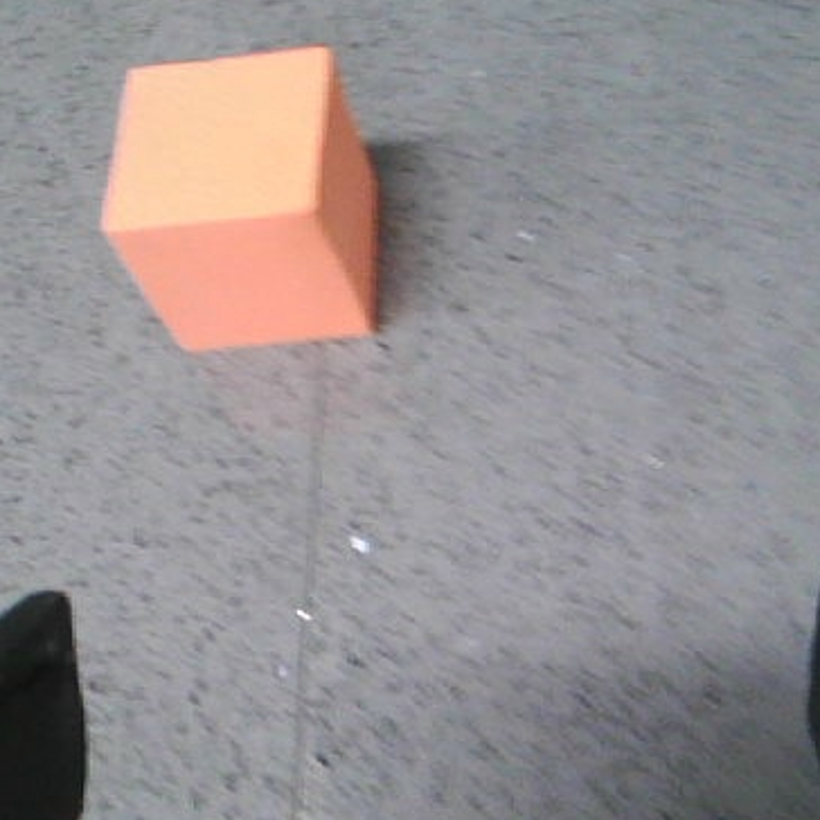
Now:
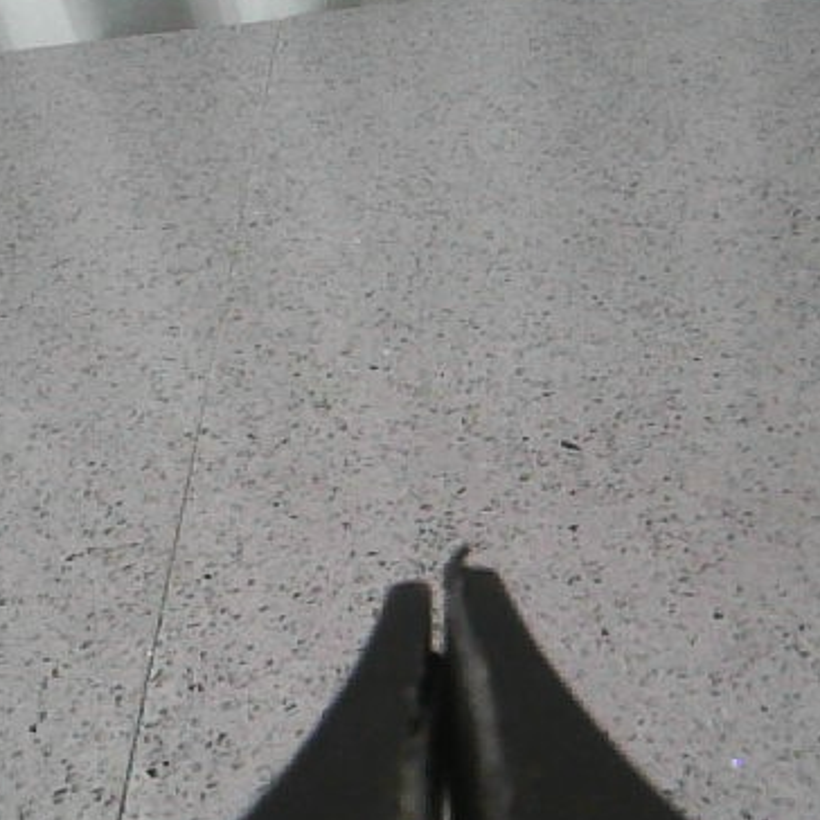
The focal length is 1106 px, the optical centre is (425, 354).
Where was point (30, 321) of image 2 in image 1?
hidden
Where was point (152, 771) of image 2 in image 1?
[315, 756]
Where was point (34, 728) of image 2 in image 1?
[191, 698]
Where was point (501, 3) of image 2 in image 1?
out of view
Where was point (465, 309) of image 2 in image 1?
[619, 181]
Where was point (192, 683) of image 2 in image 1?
[348, 656]
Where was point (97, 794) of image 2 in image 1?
[263, 778]
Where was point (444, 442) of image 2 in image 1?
[603, 367]
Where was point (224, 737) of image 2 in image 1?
[386, 723]
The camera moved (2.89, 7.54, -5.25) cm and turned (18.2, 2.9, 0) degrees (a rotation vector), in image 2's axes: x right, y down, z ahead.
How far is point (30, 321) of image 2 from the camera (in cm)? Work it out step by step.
Same point in image 1: hidden, so can't triangulate
Estimated depth ≈ 43.5 cm
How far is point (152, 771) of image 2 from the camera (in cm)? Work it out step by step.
Same point in image 1: (315, 756)
Lens distortion: small
Without the rotation = (315, 756) rotated by (-18.2, -2.9, 0) degrees = (230, 1229)
Shift in y = 1229 − 771 = 458 px
Pixels from centre = 1229 − 354 = 875 px
Depth = (focal length × move down − pixels from centre × move ahead) / shift = (1106 × 7.54 − 875 × (-5.25)) / 458 = (8339.24 − (-4593.75)) / 458 = 12932.99 / 458 = 28.2 cm
